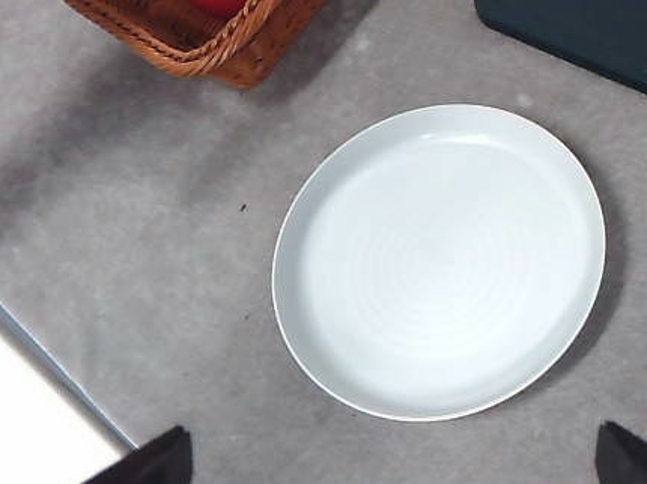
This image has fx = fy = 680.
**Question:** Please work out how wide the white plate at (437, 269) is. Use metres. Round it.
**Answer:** Roughly 0.18 metres.

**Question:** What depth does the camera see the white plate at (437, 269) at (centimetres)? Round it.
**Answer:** Its depth is about 38 centimetres.

